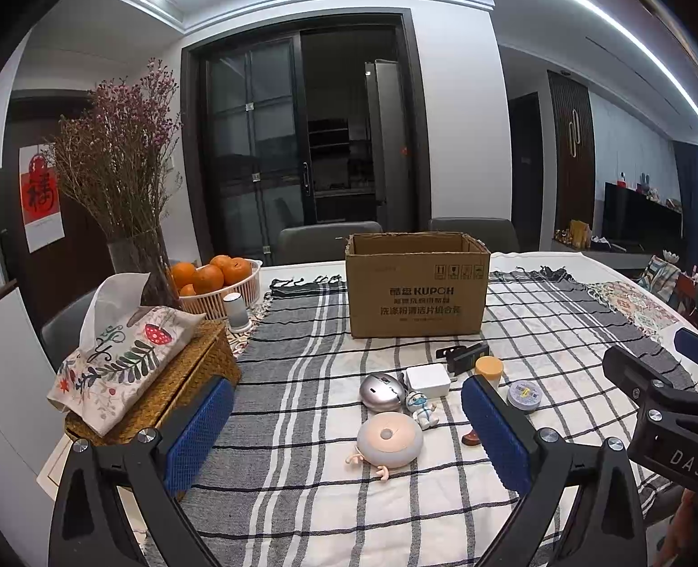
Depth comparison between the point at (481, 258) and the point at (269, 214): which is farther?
point at (269, 214)
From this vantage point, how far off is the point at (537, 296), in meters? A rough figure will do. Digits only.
0.6
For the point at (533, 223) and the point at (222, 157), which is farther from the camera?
point at (533, 223)
